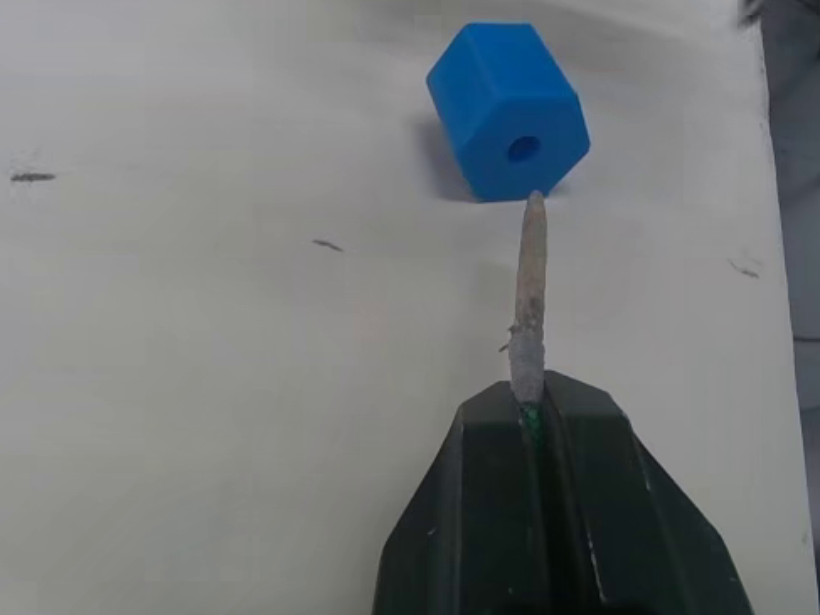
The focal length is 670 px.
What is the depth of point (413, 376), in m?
0.127
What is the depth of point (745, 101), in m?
0.203
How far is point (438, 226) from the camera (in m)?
0.150
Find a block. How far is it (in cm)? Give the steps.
Position in the image: (511, 115)
Edge pixels: (473, 24), (544, 193)
Size in the image = sqrt((544 - 473)**2 + (193 - 24)**2) = 183 px
Real size ~ 4.1 cm
Depth = focal length * real size / size in the image = 670 * 4.1 / 183 = 15.0 cm
